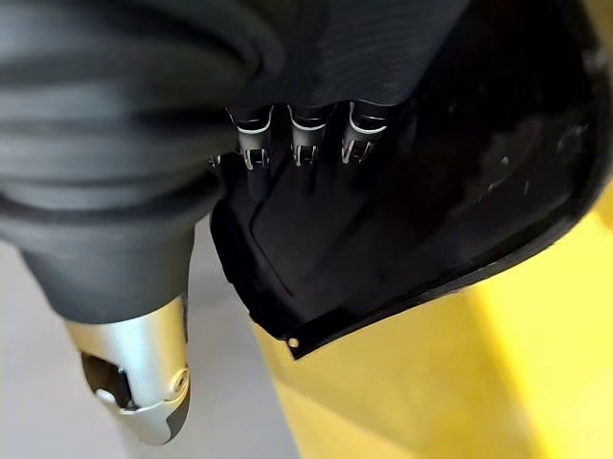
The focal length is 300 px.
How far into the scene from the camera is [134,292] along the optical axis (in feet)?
0.210

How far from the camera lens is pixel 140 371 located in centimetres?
7.7

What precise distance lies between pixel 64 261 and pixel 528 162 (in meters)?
0.141

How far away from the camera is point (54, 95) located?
40 mm

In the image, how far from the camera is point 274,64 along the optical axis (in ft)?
0.198

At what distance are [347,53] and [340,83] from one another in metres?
0.010

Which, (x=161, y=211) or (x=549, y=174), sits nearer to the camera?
(x=161, y=211)

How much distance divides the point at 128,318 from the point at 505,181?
0.133 metres

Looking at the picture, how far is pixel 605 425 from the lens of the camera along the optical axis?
0.134m

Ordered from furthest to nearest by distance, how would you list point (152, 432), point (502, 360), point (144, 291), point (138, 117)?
point (502, 360), point (152, 432), point (144, 291), point (138, 117)

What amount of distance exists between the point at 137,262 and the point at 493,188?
126 millimetres

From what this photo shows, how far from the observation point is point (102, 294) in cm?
6.3

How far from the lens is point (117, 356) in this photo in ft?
0.239

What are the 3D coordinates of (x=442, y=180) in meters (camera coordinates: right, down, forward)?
(0.065, -0.028, 0.132)

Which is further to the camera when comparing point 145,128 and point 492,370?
point 492,370

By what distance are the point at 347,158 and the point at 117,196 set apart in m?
0.128

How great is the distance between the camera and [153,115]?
4.6 cm

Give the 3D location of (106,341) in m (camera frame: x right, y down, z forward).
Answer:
(-0.044, 0.023, 0.071)

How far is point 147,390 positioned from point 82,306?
0.031 metres

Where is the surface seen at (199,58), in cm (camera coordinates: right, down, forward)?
(-1.4, -2.8, 4.6)

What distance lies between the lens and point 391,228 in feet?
0.518

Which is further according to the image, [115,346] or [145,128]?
[115,346]

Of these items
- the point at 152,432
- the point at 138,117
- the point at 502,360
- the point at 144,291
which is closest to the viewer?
the point at 138,117
